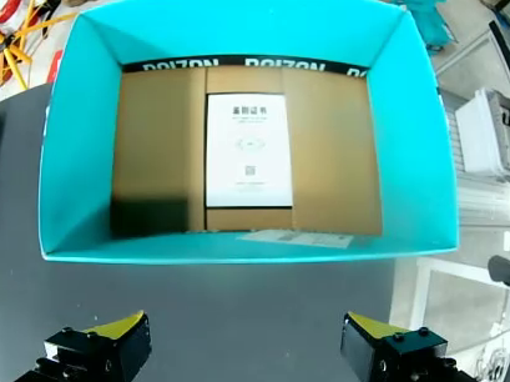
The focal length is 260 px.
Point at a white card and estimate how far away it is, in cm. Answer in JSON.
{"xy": [247, 149], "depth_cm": 34.5}
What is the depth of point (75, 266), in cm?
34.6
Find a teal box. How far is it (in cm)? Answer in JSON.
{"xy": [247, 43], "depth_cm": 28.6}
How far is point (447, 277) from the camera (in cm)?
107.5
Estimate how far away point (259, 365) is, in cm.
35.3
